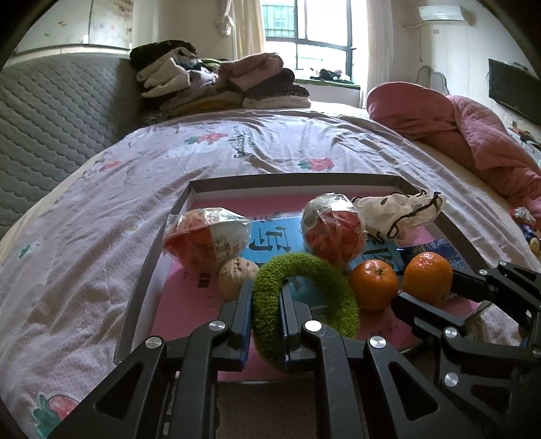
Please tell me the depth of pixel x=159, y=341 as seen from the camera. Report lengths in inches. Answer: roughly 2.5in
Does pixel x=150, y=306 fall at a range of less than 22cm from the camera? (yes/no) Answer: yes
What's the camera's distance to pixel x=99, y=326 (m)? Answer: roughly 0.122m
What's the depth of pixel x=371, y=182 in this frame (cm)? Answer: roughly 26.5cm
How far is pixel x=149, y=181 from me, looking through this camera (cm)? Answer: roughly 31.2cm
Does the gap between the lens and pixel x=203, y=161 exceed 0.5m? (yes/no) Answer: no
